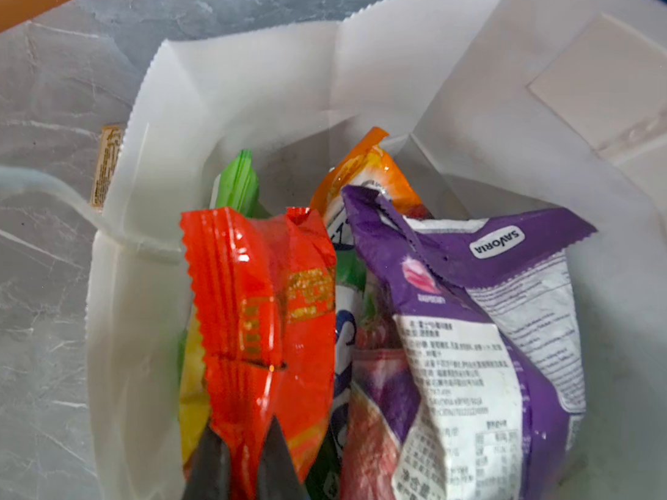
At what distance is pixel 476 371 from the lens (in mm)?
153

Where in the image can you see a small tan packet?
(108,169)

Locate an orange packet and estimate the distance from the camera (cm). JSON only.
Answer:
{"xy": [363, 169], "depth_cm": 20.6}

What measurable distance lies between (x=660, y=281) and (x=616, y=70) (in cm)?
7.5

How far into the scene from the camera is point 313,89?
17.0 cm

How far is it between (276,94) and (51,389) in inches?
13.50

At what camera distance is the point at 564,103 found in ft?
0.542

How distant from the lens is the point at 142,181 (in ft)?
0.430

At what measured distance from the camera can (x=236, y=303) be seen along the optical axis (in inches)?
3.49

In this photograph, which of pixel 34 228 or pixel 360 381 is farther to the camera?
pixel 34 228

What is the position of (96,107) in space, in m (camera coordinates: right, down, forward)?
(-0.267, -0.149, 0.406)

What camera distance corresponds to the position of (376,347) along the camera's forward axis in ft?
0.511

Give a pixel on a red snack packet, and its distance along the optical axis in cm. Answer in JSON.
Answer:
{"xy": [261, 301], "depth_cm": 8.9}

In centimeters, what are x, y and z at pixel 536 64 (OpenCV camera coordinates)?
(7.0, -6.3, 15.9)

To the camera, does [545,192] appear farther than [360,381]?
Yes

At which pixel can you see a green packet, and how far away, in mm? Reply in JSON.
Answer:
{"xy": [239, 175], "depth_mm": 174}

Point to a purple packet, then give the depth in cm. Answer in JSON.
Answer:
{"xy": [463, 352], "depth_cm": 15.3}

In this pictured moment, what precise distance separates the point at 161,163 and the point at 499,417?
0.139m

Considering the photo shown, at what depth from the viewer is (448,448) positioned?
143mm

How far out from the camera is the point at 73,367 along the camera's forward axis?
1.139ft

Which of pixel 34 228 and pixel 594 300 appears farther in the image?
pixel 34 228

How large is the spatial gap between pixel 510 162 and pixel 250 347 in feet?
0.520
